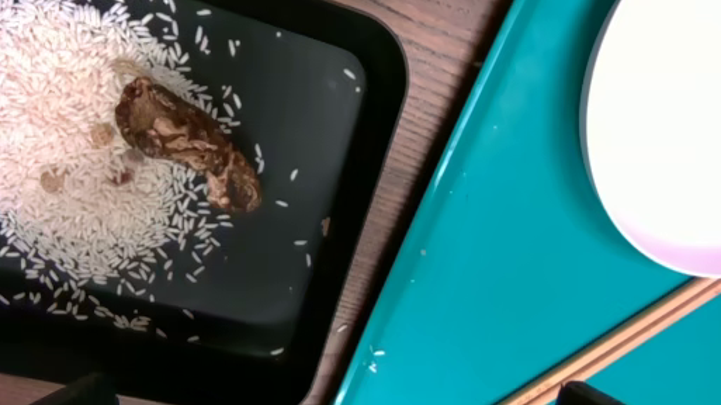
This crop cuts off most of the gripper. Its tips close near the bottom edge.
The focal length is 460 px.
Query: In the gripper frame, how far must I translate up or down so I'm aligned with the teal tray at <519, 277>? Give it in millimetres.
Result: down: 59 mm
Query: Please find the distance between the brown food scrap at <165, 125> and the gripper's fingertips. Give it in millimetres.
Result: 141 mm
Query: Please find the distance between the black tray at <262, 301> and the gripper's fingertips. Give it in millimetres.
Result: 152 mm
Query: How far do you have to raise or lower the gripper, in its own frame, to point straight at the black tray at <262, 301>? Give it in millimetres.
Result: down: 65 mm
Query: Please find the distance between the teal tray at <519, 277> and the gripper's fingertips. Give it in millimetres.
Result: 187 mm
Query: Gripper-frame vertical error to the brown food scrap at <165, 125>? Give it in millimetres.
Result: up: 31 mm
